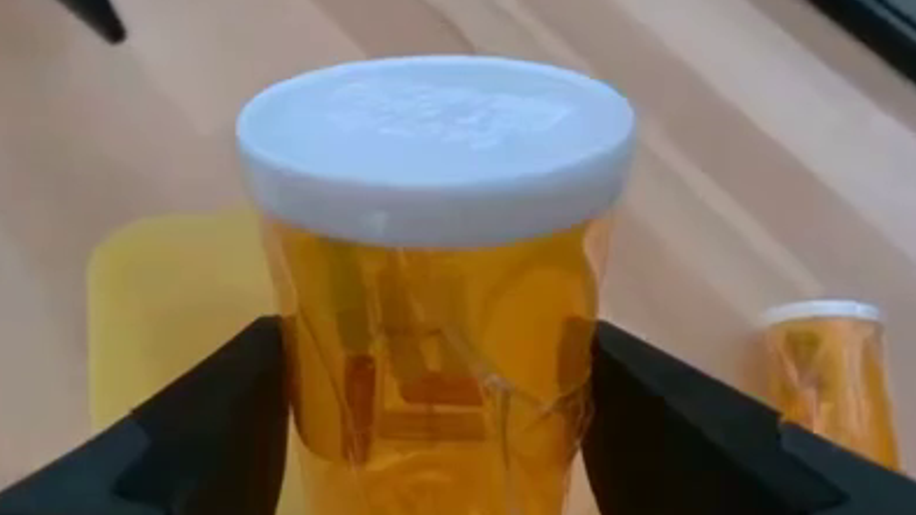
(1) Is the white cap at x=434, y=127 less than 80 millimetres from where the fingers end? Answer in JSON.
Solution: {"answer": true}
